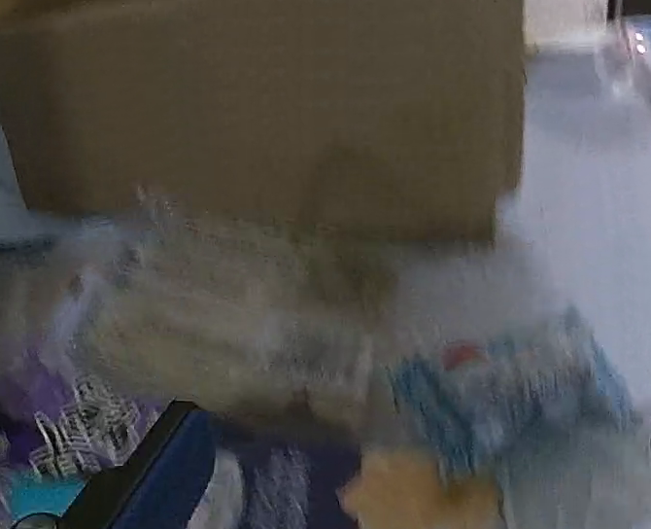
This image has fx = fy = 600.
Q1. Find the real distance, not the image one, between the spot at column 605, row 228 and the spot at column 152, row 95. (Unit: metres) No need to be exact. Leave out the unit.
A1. 0.21

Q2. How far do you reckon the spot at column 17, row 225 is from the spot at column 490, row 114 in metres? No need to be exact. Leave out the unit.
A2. 0.29

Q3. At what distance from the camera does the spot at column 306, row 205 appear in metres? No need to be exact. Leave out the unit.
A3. 0.25

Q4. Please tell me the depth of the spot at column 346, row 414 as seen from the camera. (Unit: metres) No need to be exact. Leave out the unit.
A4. 0.19

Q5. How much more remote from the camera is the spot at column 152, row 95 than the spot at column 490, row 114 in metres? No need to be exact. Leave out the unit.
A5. 0.04

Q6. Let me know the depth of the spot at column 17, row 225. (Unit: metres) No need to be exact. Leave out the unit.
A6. 0.35

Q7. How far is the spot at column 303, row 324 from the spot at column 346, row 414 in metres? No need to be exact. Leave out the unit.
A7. 0.04

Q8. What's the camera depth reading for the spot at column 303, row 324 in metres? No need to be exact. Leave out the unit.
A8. 0.22

